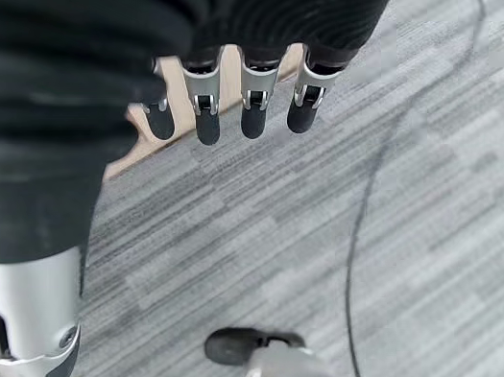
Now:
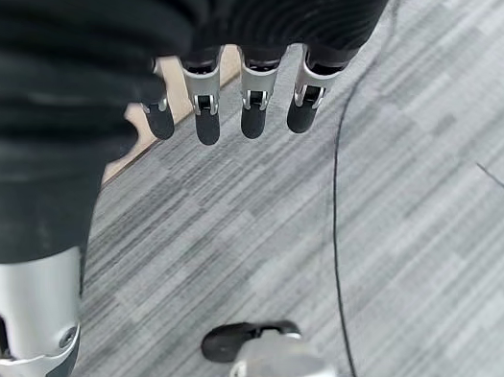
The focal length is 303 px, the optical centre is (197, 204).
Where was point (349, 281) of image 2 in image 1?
[363, 304]
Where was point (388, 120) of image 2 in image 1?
[429, 148]
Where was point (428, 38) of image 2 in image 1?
[483, 72]
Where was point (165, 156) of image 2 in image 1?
[197, 148]
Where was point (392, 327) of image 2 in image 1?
[399, 357]
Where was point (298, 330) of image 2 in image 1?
[305, 345]
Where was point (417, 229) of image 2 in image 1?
[440, 264]
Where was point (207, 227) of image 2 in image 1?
[228, 227]
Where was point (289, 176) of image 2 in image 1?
[319, 189]
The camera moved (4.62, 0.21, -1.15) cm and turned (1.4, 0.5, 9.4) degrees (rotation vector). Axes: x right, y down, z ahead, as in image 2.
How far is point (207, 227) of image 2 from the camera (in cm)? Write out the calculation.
Same point in image 1: (228, 227)
Lens distortion: small
With the camera's turn undone = (228, 227) rotated by (-1.4, -0.5, -9.4) degrees = (229, 229)
Parallax in x = 229 - 207 = 22 px
Pixels from centre = 229 - 197 = 32 px
Depth = (focal length * move right - pixels from centre * move ahead) / parallax = (303 * 4.62 - 32 * (-1.15)) / 22 = (1399.86 - (-36.8)) / 22 = 1436.66 / 22 = 65.3 cm
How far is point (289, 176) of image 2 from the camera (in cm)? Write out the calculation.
Same point in image 1: (319, 189)
Lens distortion: small
With the camera's turn undone = (319, 189) rotated by (-1.4, -0.5, -9.4) degrees = (312, 177)
Parallax in x = 312 - 289 = 23 px
Pixels from centre = 312 - 197 = 115 px
Depth = (focal length * move right - pixels from centre * move ahead) / parallax = (303 * 4.62 - 115 * (-1.15)) / 23 = (1399.86 - (-132.25)) / 23 = 1532.11 / 23 = 66.6 cm
